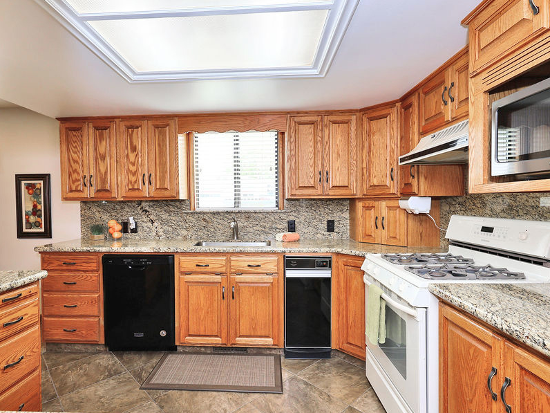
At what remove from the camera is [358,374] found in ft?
8.25

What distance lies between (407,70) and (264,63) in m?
0.97

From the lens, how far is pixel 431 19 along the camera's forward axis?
1658 millimetres

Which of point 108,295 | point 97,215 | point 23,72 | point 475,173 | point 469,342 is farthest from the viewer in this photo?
point 97,215

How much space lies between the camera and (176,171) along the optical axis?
3100 millimetres

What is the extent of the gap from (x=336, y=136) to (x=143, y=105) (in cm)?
179

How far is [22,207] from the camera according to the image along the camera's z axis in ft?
11.1

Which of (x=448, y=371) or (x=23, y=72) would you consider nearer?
(x=448, y=371)

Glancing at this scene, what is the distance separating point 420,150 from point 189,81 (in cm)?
168

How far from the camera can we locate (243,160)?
3394mm

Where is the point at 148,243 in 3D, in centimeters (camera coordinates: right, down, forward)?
(-122, 36, 301)

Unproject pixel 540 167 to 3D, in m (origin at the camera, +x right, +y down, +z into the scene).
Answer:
(1.02, -0.15, 1.32)

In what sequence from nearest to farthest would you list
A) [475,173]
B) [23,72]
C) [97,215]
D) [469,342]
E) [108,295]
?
[469,342]
[475,173]
[23,72]
[108,295]
[97,215]

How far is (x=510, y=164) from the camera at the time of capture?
58.0 inches

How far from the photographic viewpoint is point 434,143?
83.6 inches

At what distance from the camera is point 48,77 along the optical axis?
2159mm

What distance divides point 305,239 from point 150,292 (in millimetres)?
1592

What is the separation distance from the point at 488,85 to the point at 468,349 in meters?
1.19

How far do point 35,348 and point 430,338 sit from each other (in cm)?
212

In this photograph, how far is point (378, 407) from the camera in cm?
211

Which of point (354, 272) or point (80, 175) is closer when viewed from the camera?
point (354, 272)

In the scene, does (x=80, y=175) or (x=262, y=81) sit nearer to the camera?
(x=262, y=81)

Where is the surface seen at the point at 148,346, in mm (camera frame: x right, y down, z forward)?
(-1130, 1239, 2754)
